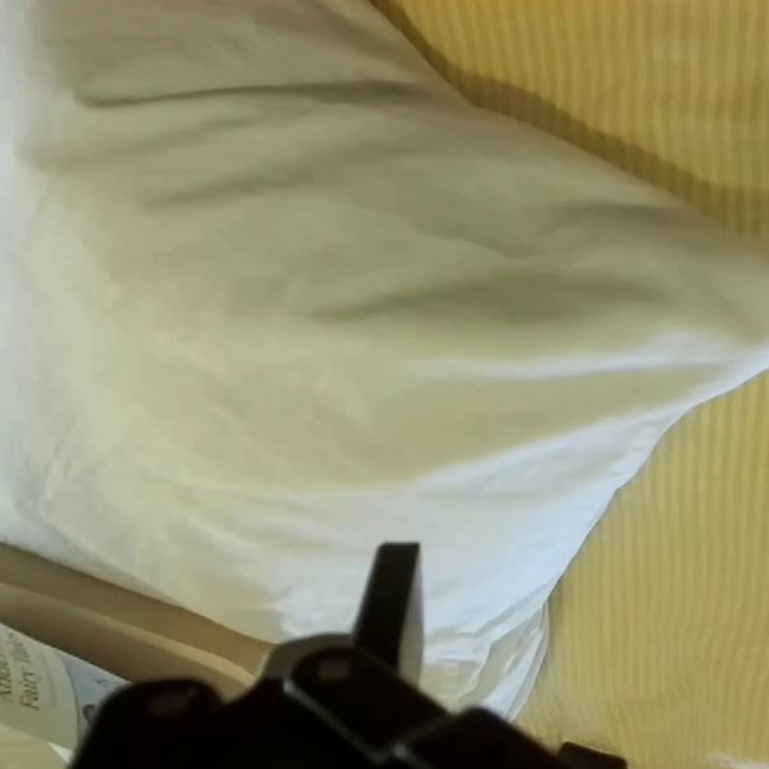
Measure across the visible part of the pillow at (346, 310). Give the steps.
Physical size: about 28.8 cm
Opposite edges: (229, 627), (435, 70)
Size in the image = sqrt((435 - 229)^2 + (627 - 70)^2) = 594 px
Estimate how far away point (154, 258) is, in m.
0.384
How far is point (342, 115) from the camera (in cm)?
38.8
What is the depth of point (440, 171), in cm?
38.9
